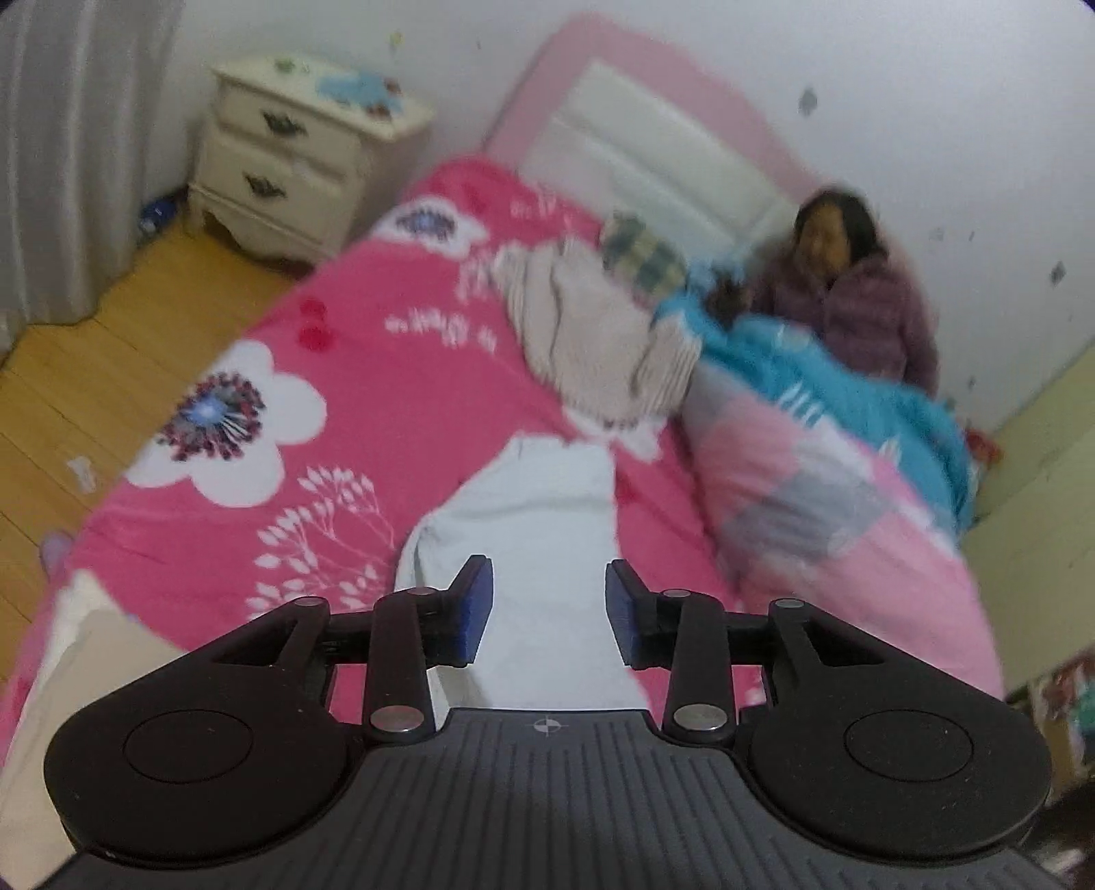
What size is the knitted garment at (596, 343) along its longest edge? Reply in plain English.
The longest measurement of the knitted garment at (596, 343) is around 0.421 m.
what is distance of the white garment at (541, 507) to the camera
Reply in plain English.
Relative to the camera, the white garment at (541, 507) sits at a depth of 0.595 m.
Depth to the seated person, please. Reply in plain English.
Along the camera's viewing axis, the seated person is 0.986 m out.
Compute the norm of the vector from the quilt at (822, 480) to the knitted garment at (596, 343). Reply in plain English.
The knitted garment at (596, 343) lies at a distance from the quilt of about 0.424 m.
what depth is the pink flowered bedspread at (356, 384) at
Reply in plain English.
The range from the camera to the pink flowered bedspread is 0.585 m.
